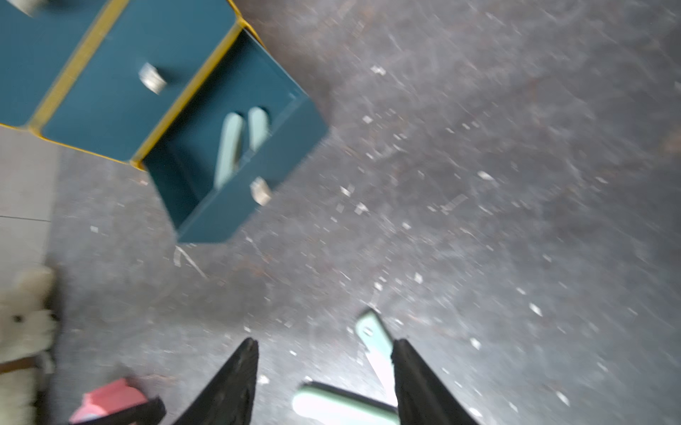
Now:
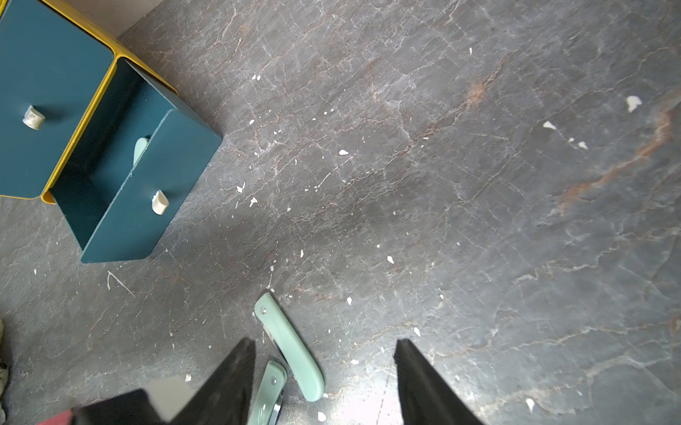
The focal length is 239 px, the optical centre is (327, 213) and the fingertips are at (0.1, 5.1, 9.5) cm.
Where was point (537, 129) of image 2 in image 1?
out of view
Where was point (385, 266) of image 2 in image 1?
[528, 316]
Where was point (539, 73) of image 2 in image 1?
out of view
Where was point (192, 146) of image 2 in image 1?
[304, 137]
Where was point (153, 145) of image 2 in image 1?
[277, 133]
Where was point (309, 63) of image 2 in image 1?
[450, 65]
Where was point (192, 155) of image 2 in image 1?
[300, 146]
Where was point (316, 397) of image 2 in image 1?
out of view
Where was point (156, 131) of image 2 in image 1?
[281, 118]
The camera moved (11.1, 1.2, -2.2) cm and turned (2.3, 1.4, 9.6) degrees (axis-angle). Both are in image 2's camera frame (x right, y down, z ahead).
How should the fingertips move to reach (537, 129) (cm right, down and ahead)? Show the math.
Match in image 1: out of view, so can't triangulate
Depth by eye ≈ 18.3 cm
Right of the camera ≈ 16.1 cm
Down from the camera ≈ -6.0 cm
From the fingertips = (right, down, depth) − fingertips = (16.1, -6.0, 18.3) − (0.1, 5.1, 9.5) = (16.0, -11.1, 8.8) cm
Between the fingers? no
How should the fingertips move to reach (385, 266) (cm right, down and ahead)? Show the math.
Match in image 1: (528, 316)
Lens distortion: small
Without the rotation = (528, 316) rotated by (-2.3, -1.4, -9.6) degrees = (536, 291)
Parallax in x = 536 − 385 = 151 px
Pixels from centre = 536 − 327 = 209 px
Depth = (focal length × move right − pixels from centre × move ahead) / parallax = (239 × 11.1 − 209 × (-2.2)) / 151 = (2652.9 − (-459.8)) / 151 = 3112.7 / 151 = 20.6 cm
Right of the camera ≈ 5.0 cm
Down from the camera ≈ 4.3 cm
From the fingertips = (right, down, depth) − fingertips = (5.0, 4.3, 20.6) − (0.1, 5.1, 9.5) = (4.9, -0.8, 11.1) cm
Between the fingers? no
